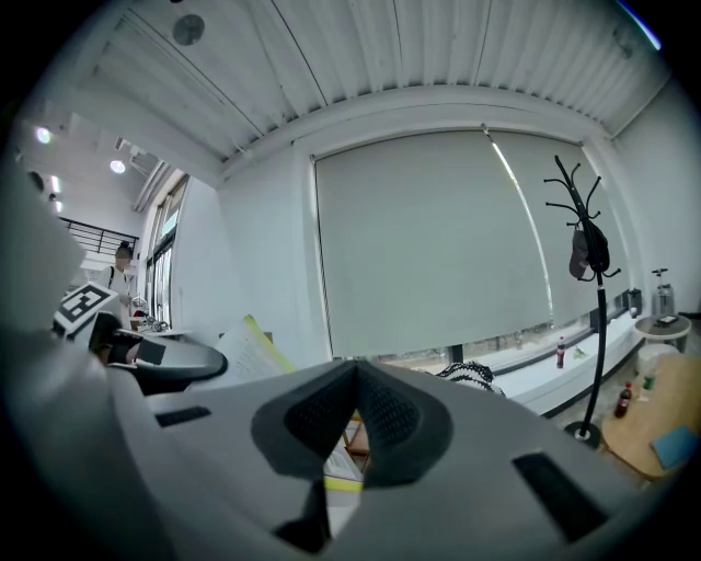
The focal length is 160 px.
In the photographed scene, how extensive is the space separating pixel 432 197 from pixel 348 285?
0.910 metres

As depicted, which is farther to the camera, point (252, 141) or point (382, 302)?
point (252, 141)

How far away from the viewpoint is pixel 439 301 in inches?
40.71

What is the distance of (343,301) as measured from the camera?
47.50 inches

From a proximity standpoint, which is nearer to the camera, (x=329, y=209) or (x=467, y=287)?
(x=467, y=287)

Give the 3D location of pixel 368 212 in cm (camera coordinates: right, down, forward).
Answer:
(9.3, -52.8, 122.0)

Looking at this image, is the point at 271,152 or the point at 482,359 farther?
the point at 271,152

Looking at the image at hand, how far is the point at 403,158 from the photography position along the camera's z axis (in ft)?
3.887

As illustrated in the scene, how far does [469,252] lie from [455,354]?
72.1 centimetres

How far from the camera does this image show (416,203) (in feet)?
3.706

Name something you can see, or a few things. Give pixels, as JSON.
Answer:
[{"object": "book", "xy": [246, 352]}]

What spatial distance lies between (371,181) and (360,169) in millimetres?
176

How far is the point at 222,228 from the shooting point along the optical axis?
1.393 metres

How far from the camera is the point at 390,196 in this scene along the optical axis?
1186mm

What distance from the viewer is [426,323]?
104.3 centimetres

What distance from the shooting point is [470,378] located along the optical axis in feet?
1.693

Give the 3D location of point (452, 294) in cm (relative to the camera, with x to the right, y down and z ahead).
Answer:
(64.5, 9.3, 101.7)

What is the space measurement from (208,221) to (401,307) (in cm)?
225.2
